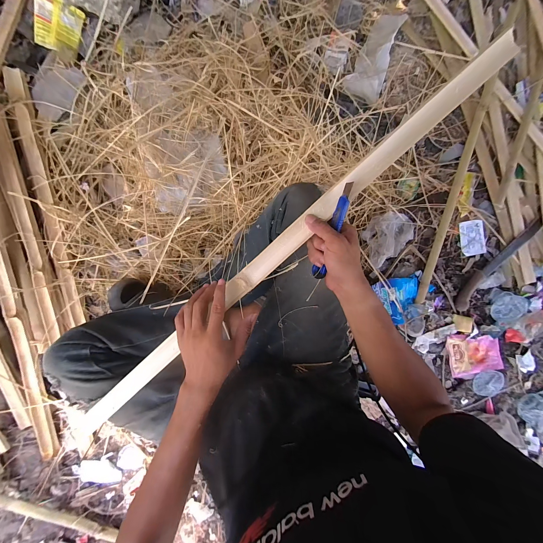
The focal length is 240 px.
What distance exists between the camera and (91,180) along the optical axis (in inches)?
24.72

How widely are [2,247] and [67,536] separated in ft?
2.56

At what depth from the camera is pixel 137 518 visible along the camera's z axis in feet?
1.06

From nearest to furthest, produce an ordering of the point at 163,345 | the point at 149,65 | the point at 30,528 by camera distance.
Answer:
the point at 163,345, the point at 149,65, the point at 30,528

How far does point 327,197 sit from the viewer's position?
0.37m

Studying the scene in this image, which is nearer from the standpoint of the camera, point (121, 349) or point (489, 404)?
point (121, 349)

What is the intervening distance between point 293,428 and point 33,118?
0.94 meters

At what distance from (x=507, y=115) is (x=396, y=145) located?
27.77 inches

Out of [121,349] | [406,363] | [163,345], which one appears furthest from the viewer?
[121,349]

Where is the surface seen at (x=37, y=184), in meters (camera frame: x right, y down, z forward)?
(-0.602, -0.223, 0.613)

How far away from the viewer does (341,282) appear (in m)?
0.35

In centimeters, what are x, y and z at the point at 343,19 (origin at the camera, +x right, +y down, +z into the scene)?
(20.7, -73.0, 69.0)

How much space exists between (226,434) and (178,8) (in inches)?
41.76

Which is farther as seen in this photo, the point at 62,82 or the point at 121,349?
the point at 62,82

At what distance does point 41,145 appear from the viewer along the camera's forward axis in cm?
61.4

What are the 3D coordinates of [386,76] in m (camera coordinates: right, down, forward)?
(0.337, -0.571, 0.700)

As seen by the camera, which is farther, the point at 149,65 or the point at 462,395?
the point at 462,395

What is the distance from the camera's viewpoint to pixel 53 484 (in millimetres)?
639

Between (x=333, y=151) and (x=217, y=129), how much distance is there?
294 mm

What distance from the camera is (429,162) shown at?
0.73 meters

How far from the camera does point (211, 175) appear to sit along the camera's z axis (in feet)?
2.05

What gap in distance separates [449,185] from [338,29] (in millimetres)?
556

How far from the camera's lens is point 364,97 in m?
0.71
